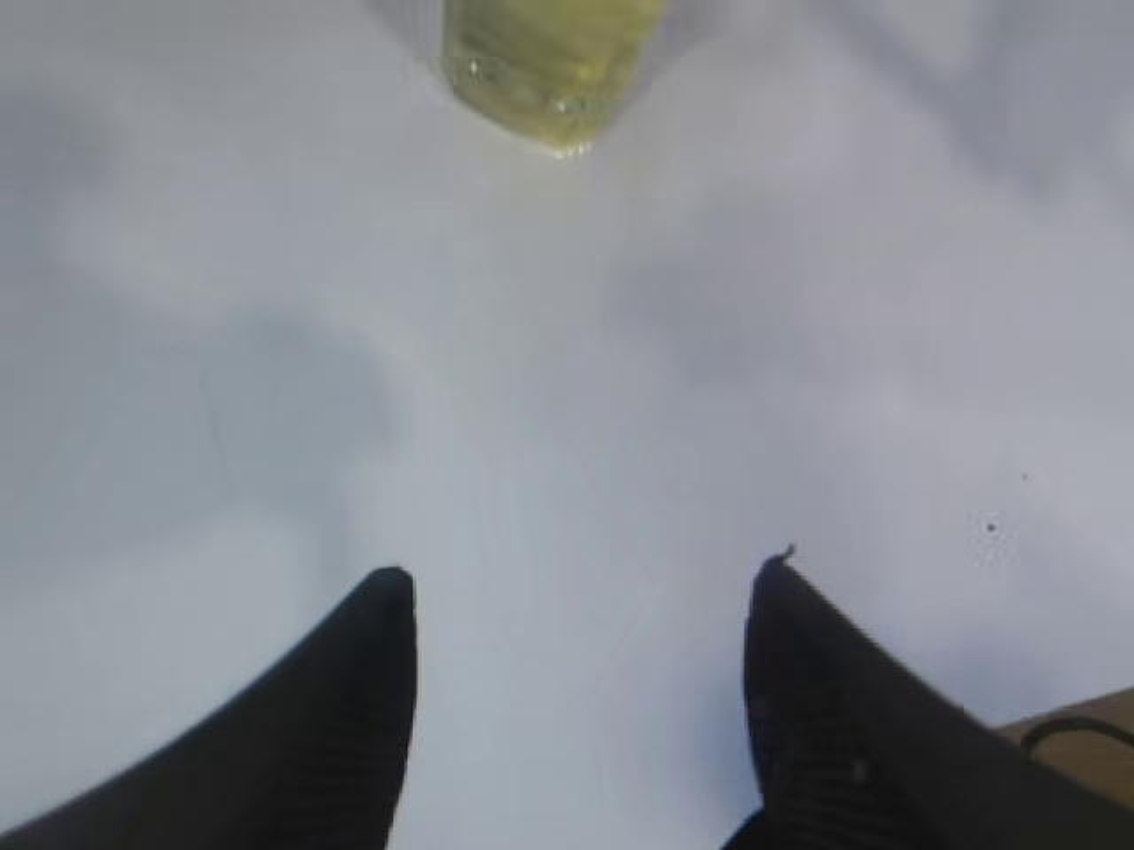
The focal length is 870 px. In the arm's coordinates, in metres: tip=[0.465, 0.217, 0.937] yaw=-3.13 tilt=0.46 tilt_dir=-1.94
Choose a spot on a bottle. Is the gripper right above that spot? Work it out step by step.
Bottle: pixel (544, 66)
Spot straight below the gripper: (483, 517)
Offset right in the picture ~ 0.013 m
Offset up in the picture ~ 0.134 m
Picture right, in the arm's axes = (cos(yaw), sin(yaw)) = (cos(-3.13), sin(-3.13)) = (-1.000, -0.012)
Picture up, in the arm's axes = (-sin(yaw), cos(yaw)) = (0.012, -1.000)
Move = offset right * picture right + offset up * picture up = 0.013 * (-1.000, -0.012) + 0.134 * (0.012, -1.000) = (-0.011, -0.134) m
Goal = tip + move = (0.465, 0.217) + (-0.011, -0.134) = (0.454, 0.083) m
Distance to move = sqrt((-0.011)**2 + (-0.134)**2) = 0.134 m
Lined up (within 0.02 m)? 0.134 >= 0.02, so no
